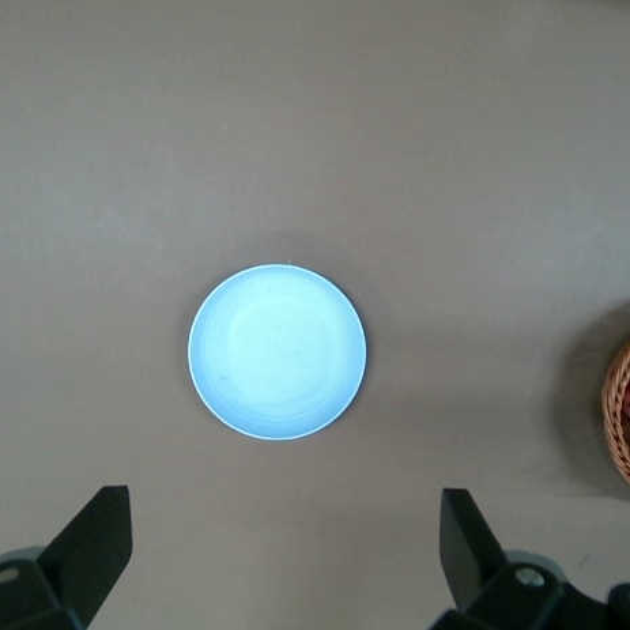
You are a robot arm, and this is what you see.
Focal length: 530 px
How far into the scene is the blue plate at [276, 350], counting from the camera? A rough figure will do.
It's about 61 cm away.
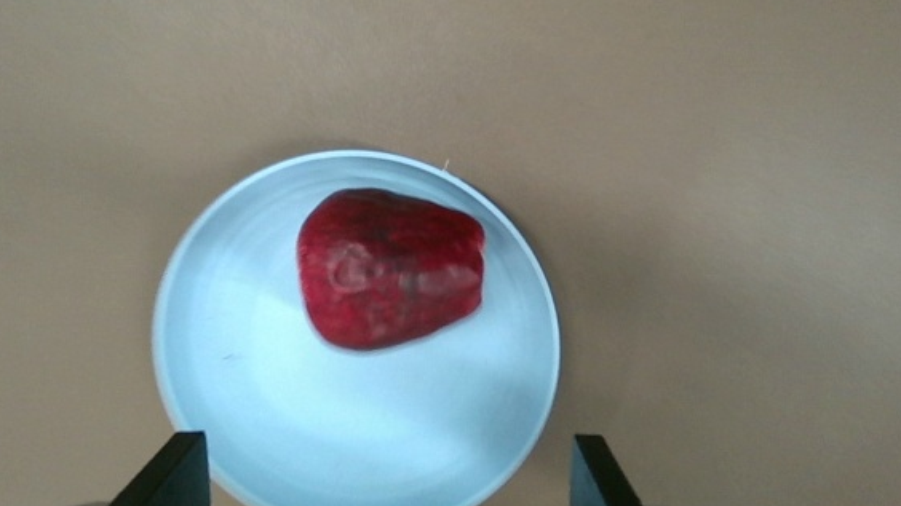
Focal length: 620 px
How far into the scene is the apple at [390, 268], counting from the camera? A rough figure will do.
It's about 25 cm away.
